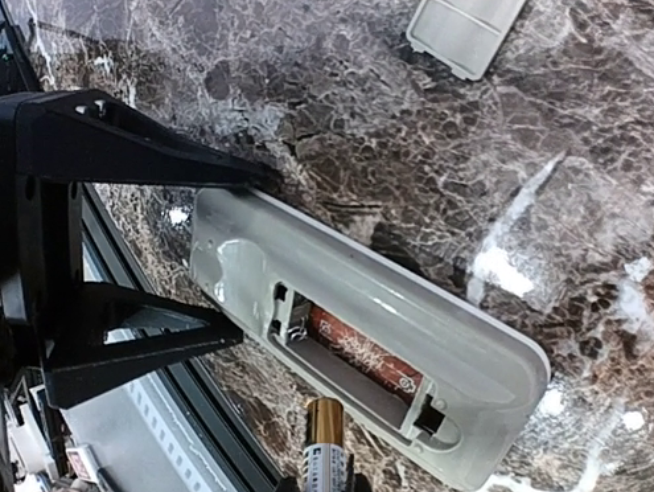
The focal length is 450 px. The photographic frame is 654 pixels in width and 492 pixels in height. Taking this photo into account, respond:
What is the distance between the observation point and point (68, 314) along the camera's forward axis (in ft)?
0.51

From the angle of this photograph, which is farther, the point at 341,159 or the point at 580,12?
the point at 341,159

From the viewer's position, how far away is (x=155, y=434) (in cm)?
29.4

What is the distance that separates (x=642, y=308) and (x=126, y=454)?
16.97 inches

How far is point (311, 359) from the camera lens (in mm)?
135

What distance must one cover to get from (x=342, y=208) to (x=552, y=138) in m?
0.07

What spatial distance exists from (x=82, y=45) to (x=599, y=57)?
292 millimetres

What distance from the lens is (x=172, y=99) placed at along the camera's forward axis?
0.616ft

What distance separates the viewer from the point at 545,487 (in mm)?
108

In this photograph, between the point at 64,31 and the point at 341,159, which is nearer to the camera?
the point at 341,159

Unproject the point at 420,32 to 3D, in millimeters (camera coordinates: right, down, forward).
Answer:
(24, -54, 105)

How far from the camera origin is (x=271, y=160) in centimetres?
15.3

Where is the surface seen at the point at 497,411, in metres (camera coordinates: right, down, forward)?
(0.040, 0.038, 0.095)

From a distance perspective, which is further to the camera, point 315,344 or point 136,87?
point 136,87

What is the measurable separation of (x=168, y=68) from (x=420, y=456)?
0.600ft

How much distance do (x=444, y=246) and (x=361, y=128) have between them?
0.04 metres

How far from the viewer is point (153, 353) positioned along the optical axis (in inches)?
5.86

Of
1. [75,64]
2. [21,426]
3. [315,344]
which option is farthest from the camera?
[21,426]

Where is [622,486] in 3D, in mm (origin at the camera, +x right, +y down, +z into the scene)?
(80, 63, 92)

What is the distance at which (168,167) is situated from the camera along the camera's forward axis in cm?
12.7

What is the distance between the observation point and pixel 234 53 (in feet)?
0.51

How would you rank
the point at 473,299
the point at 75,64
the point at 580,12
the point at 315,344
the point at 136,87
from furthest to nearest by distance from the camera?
1. the point at 75,64
2. the point at 136,87
3. the point at 315,344
4. the point at 473,299
5. the point at 580,12

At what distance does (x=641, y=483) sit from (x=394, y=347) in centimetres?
7.9
